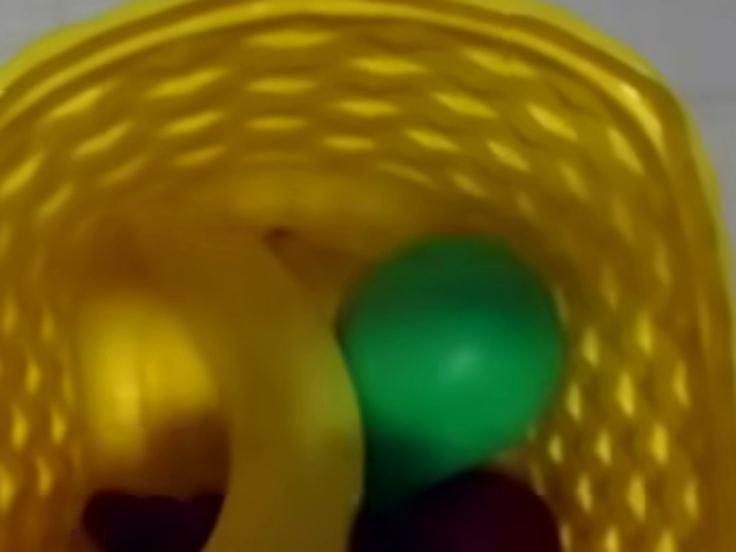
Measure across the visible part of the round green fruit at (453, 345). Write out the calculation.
Real size ≈ 5.9 cm
Edges: (435, 237), (473, 465)
Size in pixels = √((473 - 435)² + (465 - 237)²) = 231 px
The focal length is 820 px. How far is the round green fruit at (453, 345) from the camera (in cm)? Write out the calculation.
Depth = focal length · real size / size in pixels = 820 · 5.9 / 231 = 20.9 cm
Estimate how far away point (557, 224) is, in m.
0.204
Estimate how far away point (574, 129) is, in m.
0.184
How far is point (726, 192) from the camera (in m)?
0.269
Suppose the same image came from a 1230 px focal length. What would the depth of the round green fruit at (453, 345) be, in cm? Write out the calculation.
Depth = focal length · real size / size in pixels = 1230 · 5.9 / 231 = 31.4 cm
